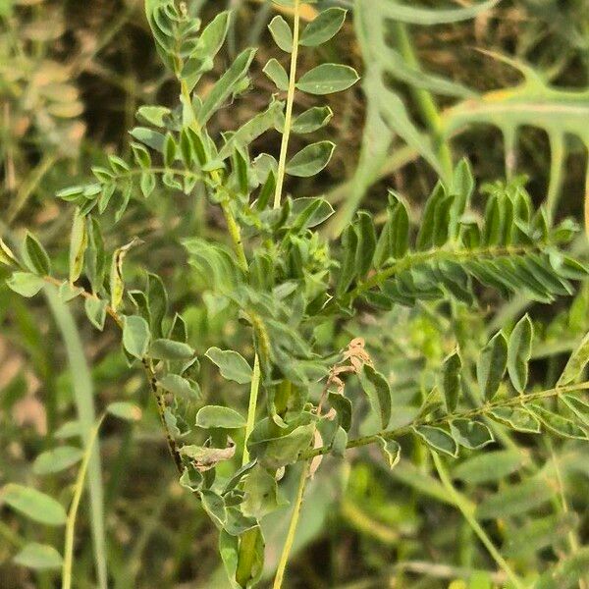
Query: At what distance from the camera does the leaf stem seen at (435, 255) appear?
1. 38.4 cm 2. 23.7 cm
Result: 2
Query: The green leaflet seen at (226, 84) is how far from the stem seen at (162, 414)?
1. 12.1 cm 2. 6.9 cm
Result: 2
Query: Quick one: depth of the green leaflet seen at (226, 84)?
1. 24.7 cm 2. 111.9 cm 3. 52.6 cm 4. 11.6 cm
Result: 1
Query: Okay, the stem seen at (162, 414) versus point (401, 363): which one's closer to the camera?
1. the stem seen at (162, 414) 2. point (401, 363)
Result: 1
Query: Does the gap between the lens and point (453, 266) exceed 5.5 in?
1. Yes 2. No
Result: 1
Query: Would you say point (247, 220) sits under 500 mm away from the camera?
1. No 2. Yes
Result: 2
